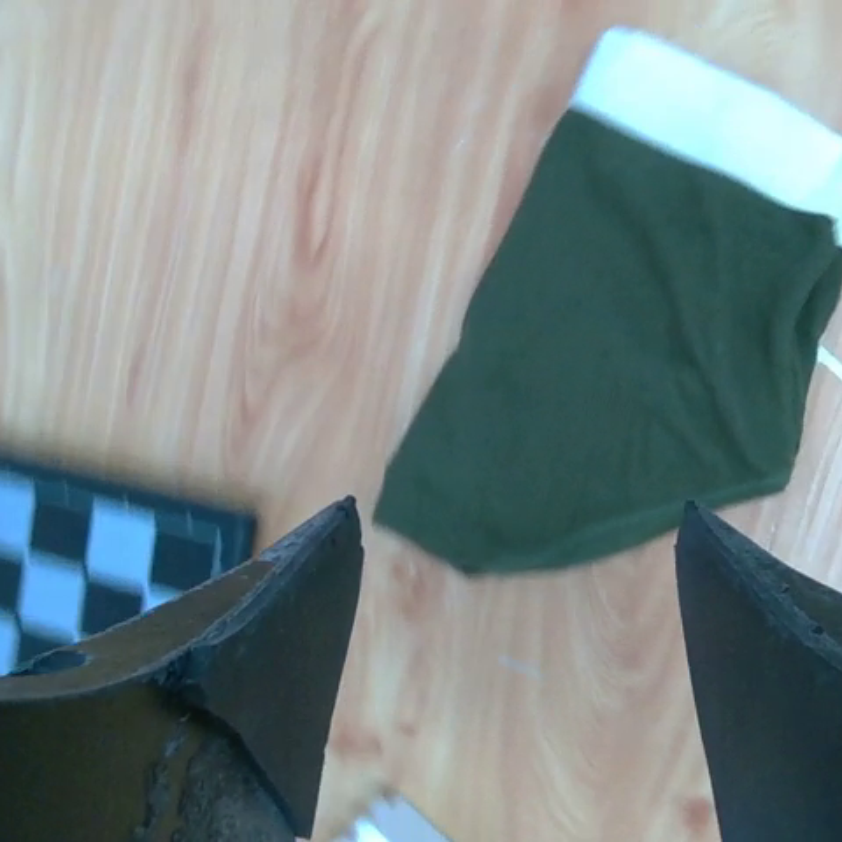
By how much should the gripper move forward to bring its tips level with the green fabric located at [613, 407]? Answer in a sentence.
Counting only the direction the gripper points, the green fabric is ahead of the jaw tips by 13 cm.

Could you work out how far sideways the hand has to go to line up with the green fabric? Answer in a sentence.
In the left-right direction, the green fabric is displaced from the claw by 4 cm to the right.

